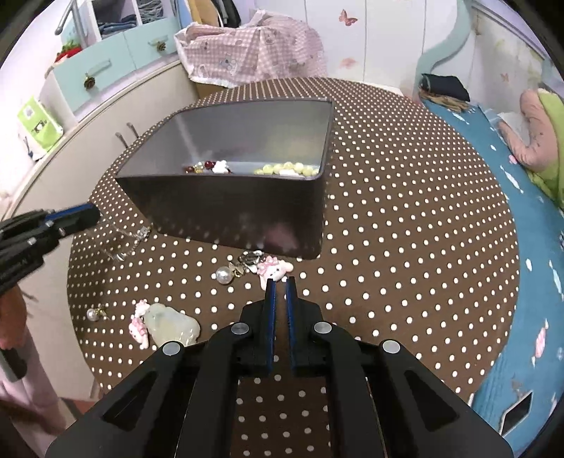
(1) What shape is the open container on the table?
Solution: Rectangular, like a box
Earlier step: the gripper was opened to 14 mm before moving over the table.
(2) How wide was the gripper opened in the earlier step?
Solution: The gripper was opened to 14 mm.
(3) I'd like to know the distance between the pink bunny charm at (273, 268) and point (234, 137).
Solution: ~12.7cm.
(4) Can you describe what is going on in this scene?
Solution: A dark open box sits on a surface covered with a brown, white-dotted cloth, with a few small beads or trinkets inside it and more lying in front of it. Black gripper fingers reach in from the bottom edge, and another dark tool-like part comes in from the left. Pale furniture, a pink cloth and a blue patterned fabric can be seen around the table.
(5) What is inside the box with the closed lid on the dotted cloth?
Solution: The box is open, with small bead-like items inside.
